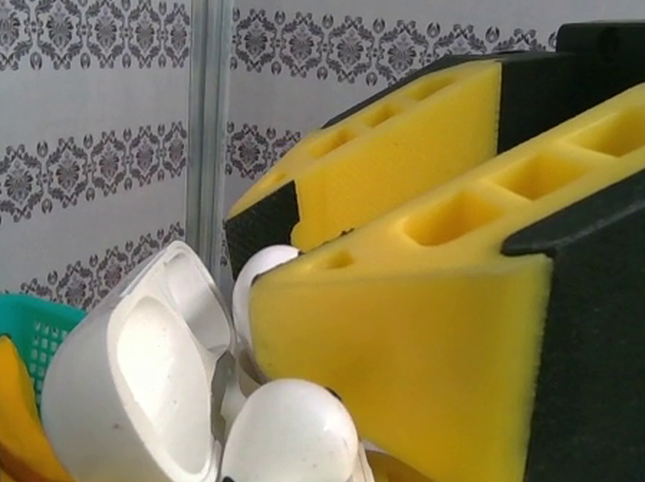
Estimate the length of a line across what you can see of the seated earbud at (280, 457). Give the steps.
Actual span ≈ 1.4 cm
Edge pixels: (226, 446), (353, 473)
Span in pixels = √((353 − 226)² + (473 − 446)²) = 130 px
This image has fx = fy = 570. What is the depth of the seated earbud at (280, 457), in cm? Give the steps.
Depth = focal length × actual span / span in pixels = 570 × 1.4 / 130 = 6.1 cm
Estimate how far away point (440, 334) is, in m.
0.062
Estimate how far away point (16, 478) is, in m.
0.400
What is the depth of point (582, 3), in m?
0.518
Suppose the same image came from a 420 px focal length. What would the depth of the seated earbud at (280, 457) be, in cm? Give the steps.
Depth = focal length × actual span / span in pixels = 420 × 1.4 / 130 = 4.5 cm
